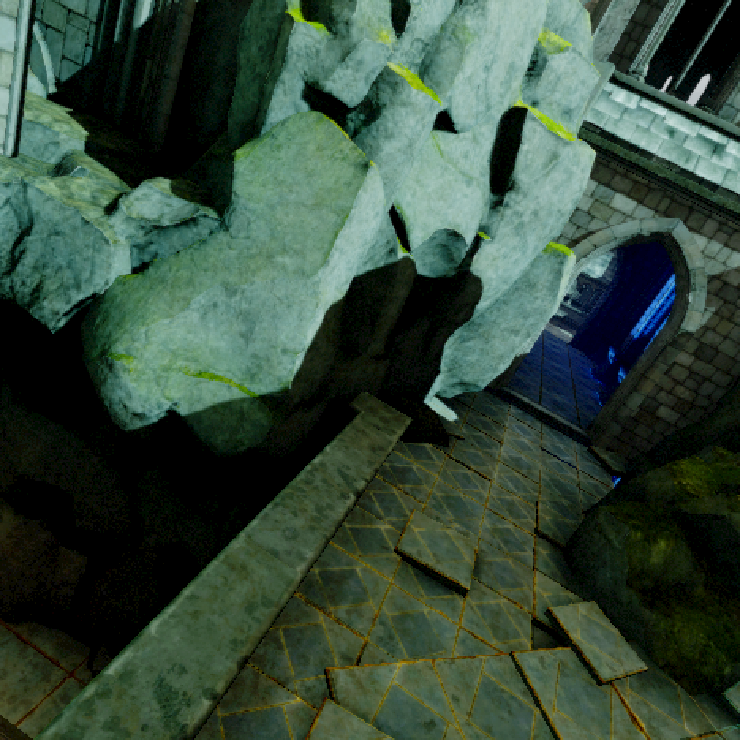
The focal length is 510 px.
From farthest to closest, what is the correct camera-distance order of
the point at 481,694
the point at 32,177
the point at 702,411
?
the point at 702,411, the point at 32,177, the point at 481,694

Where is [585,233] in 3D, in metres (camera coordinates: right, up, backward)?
(5.03, 3.14, -11.86)

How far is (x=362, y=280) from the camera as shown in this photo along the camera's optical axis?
751 cm

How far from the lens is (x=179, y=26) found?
8983 mm

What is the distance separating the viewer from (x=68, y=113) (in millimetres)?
9212

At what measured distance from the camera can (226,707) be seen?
13.1 feet

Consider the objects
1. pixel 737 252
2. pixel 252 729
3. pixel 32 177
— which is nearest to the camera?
pixel 252 729

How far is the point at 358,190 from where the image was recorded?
648 cm

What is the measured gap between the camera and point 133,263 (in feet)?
24.0

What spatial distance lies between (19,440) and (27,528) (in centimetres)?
166

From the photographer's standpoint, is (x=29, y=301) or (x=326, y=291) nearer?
(x=326, y=291)

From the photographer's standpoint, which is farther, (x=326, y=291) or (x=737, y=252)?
(x=737, y=252)

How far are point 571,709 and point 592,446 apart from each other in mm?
8185

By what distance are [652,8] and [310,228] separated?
10.0m

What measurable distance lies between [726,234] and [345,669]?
38.3ft

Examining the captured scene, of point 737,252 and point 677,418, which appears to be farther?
point 677,418

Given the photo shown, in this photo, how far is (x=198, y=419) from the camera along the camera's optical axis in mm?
6684

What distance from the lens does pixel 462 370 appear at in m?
10.5

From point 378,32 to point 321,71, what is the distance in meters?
0.81

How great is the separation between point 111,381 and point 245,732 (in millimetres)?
4626

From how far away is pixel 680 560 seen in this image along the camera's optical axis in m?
7.30

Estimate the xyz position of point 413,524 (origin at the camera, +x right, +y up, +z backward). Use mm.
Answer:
(615, -2178, -6979)

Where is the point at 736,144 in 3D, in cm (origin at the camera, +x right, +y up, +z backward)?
(784, 479, -1096)
